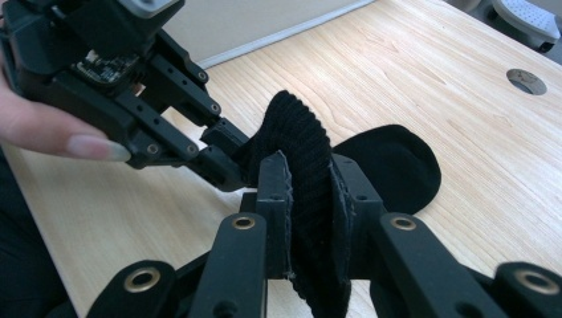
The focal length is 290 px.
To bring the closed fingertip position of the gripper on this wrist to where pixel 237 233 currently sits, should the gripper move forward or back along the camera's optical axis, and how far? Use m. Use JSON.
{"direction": "back", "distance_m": 0.049}

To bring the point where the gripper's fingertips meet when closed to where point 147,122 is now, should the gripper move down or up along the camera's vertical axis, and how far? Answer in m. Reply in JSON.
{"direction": "up", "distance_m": 0.028}

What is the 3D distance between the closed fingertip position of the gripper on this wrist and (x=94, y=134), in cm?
10.3

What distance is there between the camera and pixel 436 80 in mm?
347

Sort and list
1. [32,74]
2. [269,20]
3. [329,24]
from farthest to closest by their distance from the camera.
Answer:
[329,24] → [269,20] → [32,74]

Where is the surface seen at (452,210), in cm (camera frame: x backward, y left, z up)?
(-24.7, -15.0, -4.4)

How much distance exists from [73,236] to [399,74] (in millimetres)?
359

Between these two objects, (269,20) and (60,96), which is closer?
(60,96)

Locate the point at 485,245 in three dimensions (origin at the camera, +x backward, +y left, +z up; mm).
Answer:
(-232, -168, -70)

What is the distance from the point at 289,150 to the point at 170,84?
11.2 centimetres

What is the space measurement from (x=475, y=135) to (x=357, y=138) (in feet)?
0.439

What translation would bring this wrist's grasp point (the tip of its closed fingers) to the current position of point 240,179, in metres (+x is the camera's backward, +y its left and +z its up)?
(-0.073, 0.034, -0.005)

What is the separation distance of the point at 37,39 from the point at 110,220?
0.132 m

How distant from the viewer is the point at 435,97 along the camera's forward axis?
1.080 ft

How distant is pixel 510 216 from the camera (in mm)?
251

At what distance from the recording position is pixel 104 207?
21.5cm

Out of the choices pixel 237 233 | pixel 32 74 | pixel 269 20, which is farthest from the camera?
pixel 269 20

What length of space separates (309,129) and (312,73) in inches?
9.65

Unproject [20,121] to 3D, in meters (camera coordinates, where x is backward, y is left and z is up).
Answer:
(-0.124, 0.113, 0.017)

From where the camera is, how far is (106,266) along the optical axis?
0.192 m

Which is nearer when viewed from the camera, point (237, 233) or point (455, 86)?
point (237, 233)

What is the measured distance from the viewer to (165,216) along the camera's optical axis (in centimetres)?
21.6

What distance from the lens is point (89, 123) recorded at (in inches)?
5.41

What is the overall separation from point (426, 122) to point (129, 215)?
0.294 meters

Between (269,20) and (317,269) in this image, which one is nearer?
(317,269)

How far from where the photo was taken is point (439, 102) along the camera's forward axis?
32.4 cm

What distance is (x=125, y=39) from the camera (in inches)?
4.87
